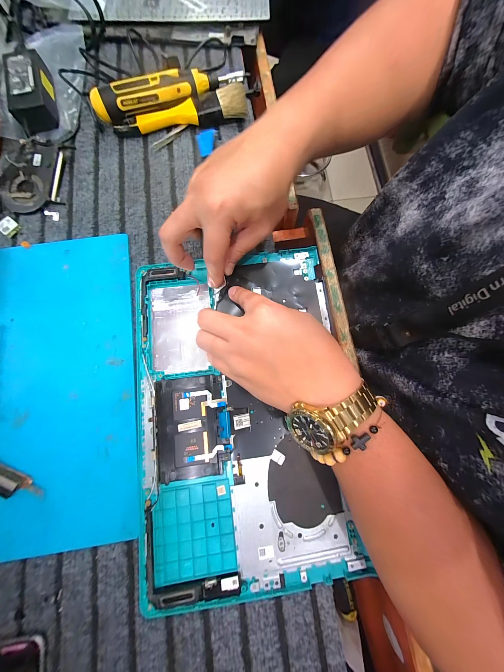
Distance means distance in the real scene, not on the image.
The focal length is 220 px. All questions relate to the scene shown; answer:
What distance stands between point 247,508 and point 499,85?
41.1cm

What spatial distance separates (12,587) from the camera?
223 mm

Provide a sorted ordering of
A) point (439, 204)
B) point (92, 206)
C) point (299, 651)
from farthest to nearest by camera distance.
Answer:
point (92, 206), point (299, 651), point (439, 204)

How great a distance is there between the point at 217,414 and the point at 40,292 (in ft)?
0.869

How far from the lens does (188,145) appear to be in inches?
12.69

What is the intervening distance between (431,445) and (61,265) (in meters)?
0.445

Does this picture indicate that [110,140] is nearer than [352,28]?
No

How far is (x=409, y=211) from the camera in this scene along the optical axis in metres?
0.226

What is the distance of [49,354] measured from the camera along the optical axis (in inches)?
10.20

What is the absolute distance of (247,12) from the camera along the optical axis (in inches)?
14.12

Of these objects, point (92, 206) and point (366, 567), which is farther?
point (92, 206)

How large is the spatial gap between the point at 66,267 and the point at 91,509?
279mm

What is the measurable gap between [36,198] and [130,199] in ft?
0.395

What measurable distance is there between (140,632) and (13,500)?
17.9 centimetres

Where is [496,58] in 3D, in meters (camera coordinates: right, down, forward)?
(0.201, -0.229, 0.180)

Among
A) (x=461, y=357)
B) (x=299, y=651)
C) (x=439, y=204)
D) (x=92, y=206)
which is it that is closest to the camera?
(x=461, y=357)

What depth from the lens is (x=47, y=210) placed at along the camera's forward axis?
300mm

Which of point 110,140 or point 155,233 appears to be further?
point 110,140

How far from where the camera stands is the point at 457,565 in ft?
0.526

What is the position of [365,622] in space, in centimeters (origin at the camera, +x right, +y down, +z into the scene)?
(20.8, 52.2, 41.3)

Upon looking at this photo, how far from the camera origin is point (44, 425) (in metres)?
0.247

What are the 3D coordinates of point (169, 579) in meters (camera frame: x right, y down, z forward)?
(-0.079, 0.234, 0.218)

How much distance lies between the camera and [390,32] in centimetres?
18.8
